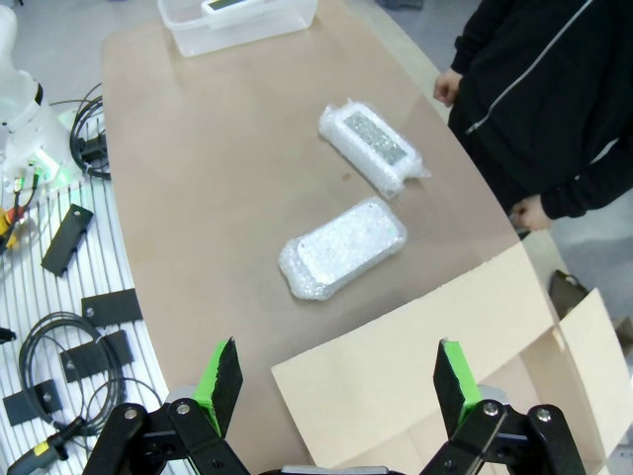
The range from the camera to point <404, 296> is 49.8 cm.
The distance between the lens and the bin at pixel <199, 34> is 57.2 cm.
The distance separating the bin at pixel <199, 34> and the open cardboard box at pixel <415, 367> is roughly 65.8 cm.
Between point <250, 126> and point <414, 316>, the one more in the foreground is point <414, 316>.
Between point <70, 255> and the open cardboard box at pixel <415, 367>, the greater distance from the camera belongs to point <70, 255>.
